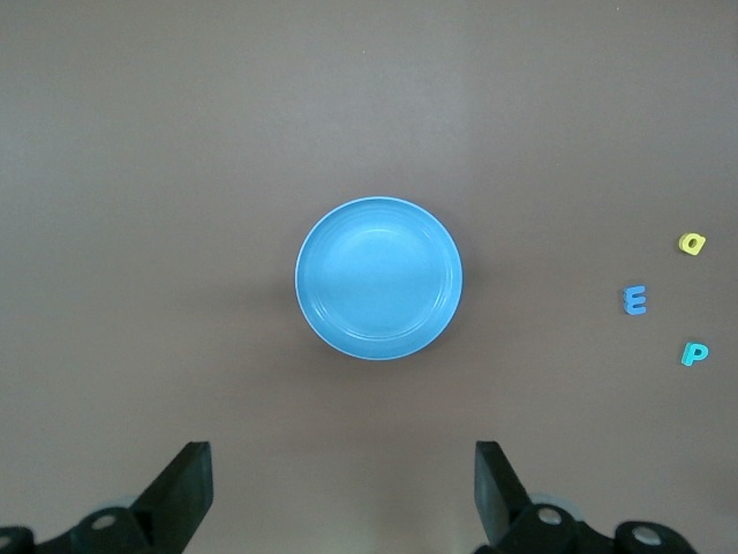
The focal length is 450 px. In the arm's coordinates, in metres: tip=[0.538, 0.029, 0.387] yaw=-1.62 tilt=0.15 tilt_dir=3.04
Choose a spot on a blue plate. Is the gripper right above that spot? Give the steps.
Blue plate: pixel (377, 271)
Going straight down, the gripper lands at: (365, 256)
Offset right in the picture ≈ 0.014 m
Offset up in the picture ≈ -0.019 m
Picture right, in the arm's axes = (cos(yaw), sin(yaw)) = (cos(-1.62), sin(-1.62)) = (-0.049, -0.999)
Picture up, in the arm's axes = (-sin(yaw), cos(yaw)) = (0.999, -0.049)
Move = offset right × picture right + offset up × picture up = 0.014 × (-0.049, -0.999) + (-0.019) × (0.999, -0.049) = (-0.020, -0.013) m
New position = tip + move = (0.538, 0.029) + (-0.020, -0.013) = (0.518, 0.016) m
Distance to move = √((-0.020)² + (-0.013)²) = 0.024 m
Lined up (within 0.02 m)? 0.024 ≥ 0.02, so no
